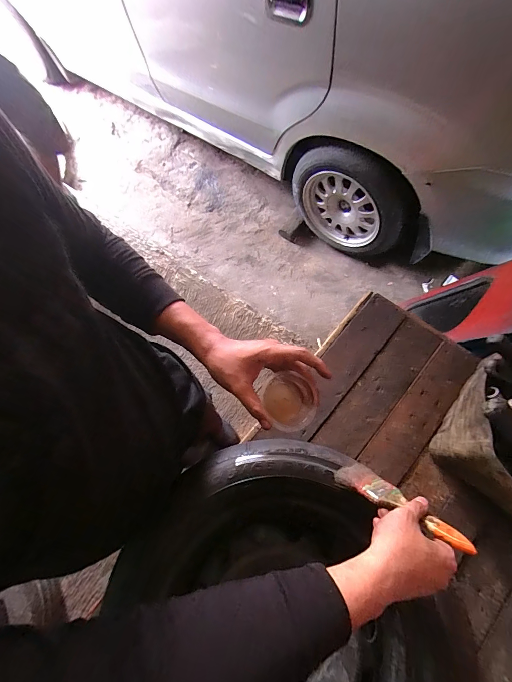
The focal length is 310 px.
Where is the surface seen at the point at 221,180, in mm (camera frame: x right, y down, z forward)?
(-207, -970, 1896)

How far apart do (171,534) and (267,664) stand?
28.4cm

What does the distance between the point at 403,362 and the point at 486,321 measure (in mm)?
280

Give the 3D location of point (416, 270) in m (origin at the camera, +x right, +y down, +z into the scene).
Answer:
(0.758, -0.335, 1.487)

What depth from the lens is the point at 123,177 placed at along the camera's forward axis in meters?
1.853

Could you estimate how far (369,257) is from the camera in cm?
155.2

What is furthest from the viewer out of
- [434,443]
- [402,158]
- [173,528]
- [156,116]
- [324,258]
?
[156,116]

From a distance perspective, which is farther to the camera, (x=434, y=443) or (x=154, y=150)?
(x=154, y=150)

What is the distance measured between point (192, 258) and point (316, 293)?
2.215 feet

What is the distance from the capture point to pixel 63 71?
202.2 cm

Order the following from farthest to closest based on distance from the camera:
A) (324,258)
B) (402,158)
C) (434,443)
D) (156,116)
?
(156,116)
(324,258)
(402,158)
(434,443)

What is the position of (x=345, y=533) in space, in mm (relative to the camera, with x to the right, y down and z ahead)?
(135, 287, 471)

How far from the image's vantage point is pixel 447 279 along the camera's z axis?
146.1 cm

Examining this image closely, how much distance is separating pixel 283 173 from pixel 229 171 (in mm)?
498

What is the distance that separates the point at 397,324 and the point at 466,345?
194 millimetres

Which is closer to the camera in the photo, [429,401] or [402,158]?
[429,401]

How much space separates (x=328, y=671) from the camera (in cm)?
45.8

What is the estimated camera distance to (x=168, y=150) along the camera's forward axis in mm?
1870

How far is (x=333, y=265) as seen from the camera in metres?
1.640

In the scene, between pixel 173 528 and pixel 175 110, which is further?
pixel 175 110

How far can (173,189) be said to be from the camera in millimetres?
1789

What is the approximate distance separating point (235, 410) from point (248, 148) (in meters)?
1.240

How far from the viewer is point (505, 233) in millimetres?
1111
